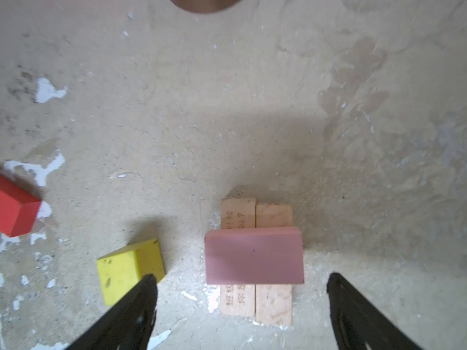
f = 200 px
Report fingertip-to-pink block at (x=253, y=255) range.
approximately 2.7 cm
